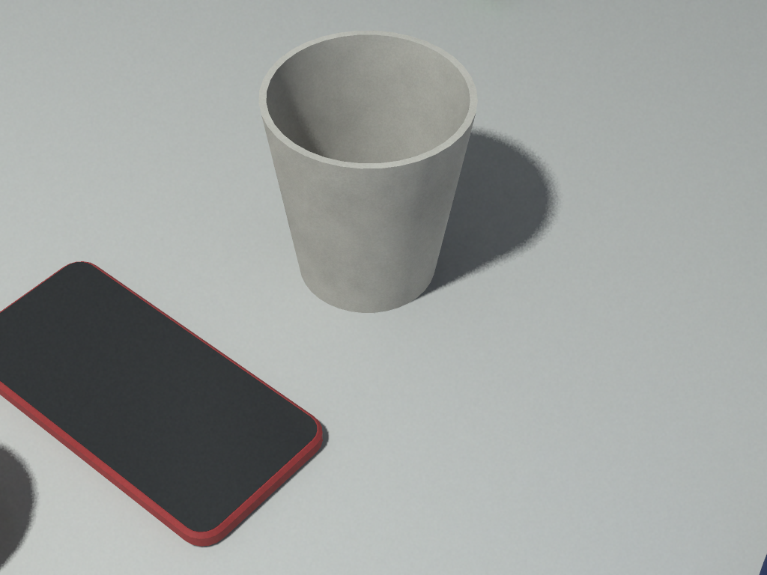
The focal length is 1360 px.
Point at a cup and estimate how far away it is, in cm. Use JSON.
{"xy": [368, 117], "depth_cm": 59.6}
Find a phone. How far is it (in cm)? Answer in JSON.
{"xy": [150, 403], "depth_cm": 54.5}
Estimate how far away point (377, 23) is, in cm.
73.6
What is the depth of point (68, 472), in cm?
53.1
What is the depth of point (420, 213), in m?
0.55
